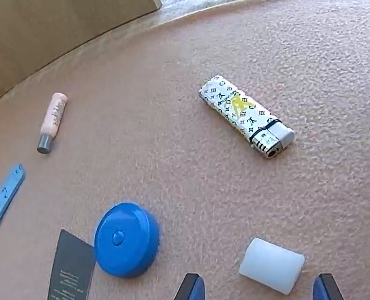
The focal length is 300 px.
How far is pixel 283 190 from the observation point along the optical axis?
163 millimetres

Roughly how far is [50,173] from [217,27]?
8.39 inches

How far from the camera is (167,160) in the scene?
215 millimetres

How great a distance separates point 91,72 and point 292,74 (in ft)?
0.79

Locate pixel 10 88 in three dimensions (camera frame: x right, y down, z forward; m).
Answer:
(-0.340, -0.131, 0.506)

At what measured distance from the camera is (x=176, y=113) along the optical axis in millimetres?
235

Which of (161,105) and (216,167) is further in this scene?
(161,105)

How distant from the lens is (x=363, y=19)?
20.0 cm

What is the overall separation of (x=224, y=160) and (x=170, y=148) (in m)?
0.05

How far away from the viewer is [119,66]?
319mm

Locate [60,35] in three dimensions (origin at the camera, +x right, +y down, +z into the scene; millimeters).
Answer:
(-194, -177, 407)

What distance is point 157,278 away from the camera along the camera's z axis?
17.4 centimetres

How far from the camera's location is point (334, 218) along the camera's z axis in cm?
14.0

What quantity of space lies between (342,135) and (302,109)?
33 mm

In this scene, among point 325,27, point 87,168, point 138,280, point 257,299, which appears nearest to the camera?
point 257,299

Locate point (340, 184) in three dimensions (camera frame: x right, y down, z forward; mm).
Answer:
(84, 17, 148)

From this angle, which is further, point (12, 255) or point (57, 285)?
point (12, 255)

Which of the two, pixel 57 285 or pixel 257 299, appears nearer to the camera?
pixel 257 299

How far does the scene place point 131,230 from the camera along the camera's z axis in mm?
185

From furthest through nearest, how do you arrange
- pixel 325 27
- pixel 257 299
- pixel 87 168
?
pixel 87 168
pixel 325 27
pixel 257 299

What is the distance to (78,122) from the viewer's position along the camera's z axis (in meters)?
0.30

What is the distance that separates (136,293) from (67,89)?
275 mm

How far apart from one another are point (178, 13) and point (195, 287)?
1.004 feet
